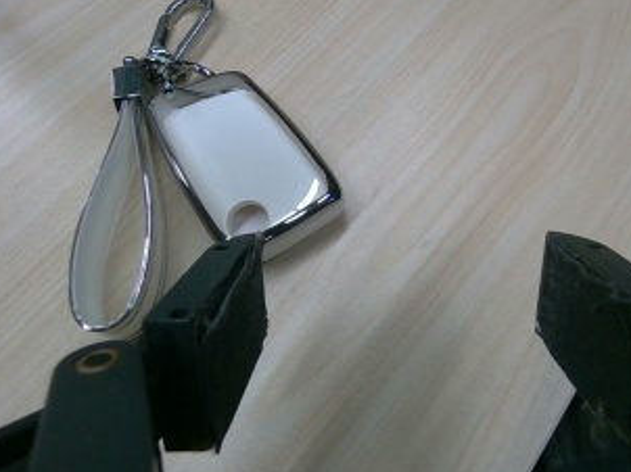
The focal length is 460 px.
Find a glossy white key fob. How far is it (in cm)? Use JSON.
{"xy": [255, 176], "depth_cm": 13.8}
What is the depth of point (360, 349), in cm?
13.1
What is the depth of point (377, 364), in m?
0.130
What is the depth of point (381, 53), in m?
0.174
